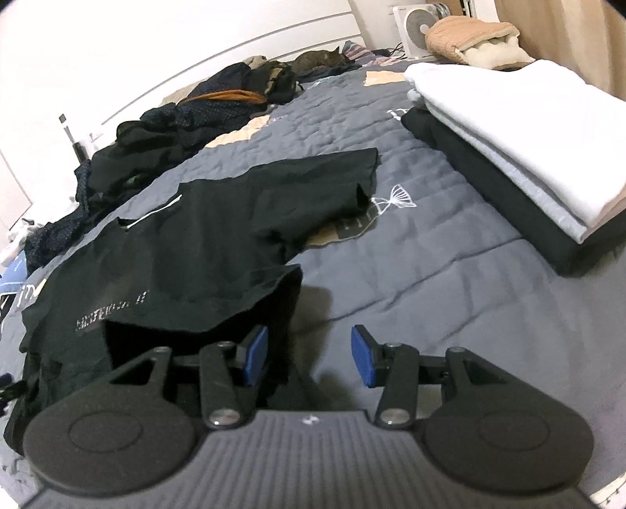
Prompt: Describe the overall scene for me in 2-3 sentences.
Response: The camera looks over a gripper at a bed with a grey quilted cover. A black short-sleeved shirt with lettering lies on the left, with a heap of dark clothes behind it, and a neat stack of folded fabric sits on the right. A white headboard and a beige curtain are visible at the back.

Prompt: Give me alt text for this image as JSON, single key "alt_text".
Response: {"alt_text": "Gripper camera view of a bed with a black T-shirt laid out, a stack of folded clothes and a pile of dark clothing on a grey quilted cover"}

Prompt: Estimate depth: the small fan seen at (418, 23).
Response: 110.0 cm

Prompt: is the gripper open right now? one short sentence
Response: Yes, its two fingers are apart.

